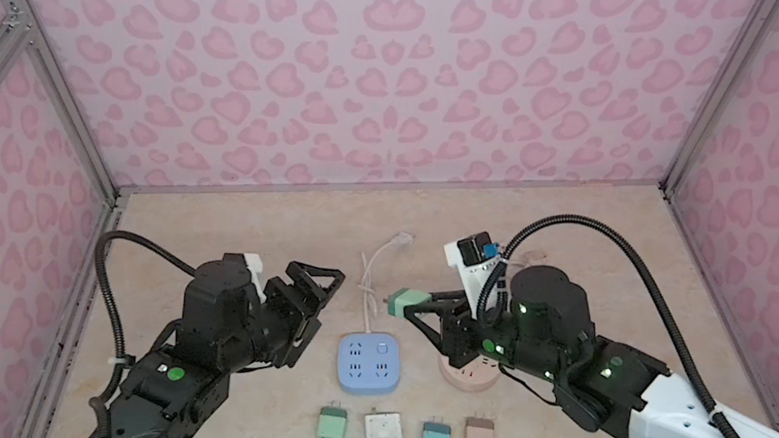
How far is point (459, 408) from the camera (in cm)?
92.4
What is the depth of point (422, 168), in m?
1.234
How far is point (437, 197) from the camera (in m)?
1.216
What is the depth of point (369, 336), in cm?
99.0
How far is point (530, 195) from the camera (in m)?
1.226
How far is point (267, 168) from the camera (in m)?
1.233
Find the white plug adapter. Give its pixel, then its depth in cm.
(385, 435), 87.1 cm
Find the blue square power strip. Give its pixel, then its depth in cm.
(370, 364), 93.9 cm
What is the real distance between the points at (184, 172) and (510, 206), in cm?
68.2
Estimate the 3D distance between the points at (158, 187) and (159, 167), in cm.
5.4
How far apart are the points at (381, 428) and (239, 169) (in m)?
0.628
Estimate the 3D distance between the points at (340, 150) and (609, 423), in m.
0.783
